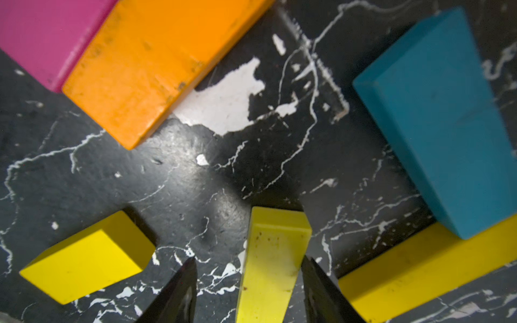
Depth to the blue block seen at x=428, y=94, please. Around 6.2 cm
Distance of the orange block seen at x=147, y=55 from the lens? Around 5.9 cm
